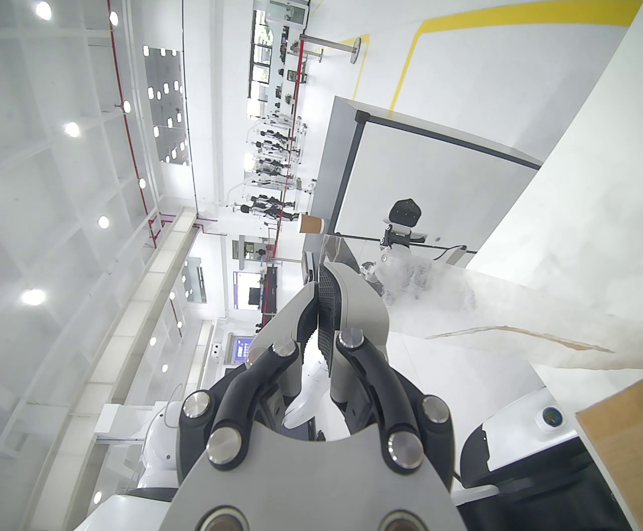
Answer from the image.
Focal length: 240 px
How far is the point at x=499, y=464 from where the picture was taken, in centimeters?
66.8 cm
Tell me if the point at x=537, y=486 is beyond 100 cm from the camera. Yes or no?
no
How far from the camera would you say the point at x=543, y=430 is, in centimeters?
56.4 cm
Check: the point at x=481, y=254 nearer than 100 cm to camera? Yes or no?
yes
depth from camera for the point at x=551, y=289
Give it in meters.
0.411 m
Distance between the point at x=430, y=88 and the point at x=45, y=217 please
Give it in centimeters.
468.4 cm
